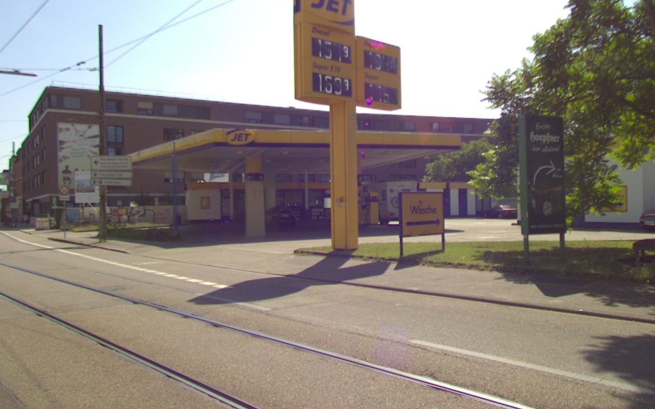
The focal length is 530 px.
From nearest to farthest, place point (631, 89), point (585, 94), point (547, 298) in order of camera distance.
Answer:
point (547, 298) < point (631, 89) < point (585, 94)

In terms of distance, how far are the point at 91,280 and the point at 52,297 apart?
2711 millimetres

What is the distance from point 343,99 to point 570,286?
910 cm

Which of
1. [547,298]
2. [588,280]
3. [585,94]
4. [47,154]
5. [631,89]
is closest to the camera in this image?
[547,298]

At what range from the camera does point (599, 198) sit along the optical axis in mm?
14458

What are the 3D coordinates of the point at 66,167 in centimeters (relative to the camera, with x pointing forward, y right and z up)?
(6997, -3338, 457)

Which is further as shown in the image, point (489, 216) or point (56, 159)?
point (56, 159)

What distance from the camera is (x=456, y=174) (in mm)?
63266

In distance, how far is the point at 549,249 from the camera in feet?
45.8

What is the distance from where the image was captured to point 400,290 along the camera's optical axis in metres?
9.91

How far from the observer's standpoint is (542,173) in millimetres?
11574

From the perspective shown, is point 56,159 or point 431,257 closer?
point 431,257

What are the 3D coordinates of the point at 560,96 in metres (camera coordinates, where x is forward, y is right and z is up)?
(14.04, 6.23, 2.82)

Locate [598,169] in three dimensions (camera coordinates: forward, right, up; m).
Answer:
(14.32, 7.42, 0.94)

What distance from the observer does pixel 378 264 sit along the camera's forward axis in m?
13.7

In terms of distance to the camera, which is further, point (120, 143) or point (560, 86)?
point (120, 143)

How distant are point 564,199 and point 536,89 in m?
3.65

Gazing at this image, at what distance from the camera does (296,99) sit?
52.0 ft

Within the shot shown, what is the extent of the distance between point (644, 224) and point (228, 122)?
6631 centimetres

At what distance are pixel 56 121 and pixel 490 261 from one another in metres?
70.4

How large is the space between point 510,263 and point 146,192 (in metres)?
69.6

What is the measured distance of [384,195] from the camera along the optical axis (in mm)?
35440

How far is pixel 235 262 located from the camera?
16365 millimetres
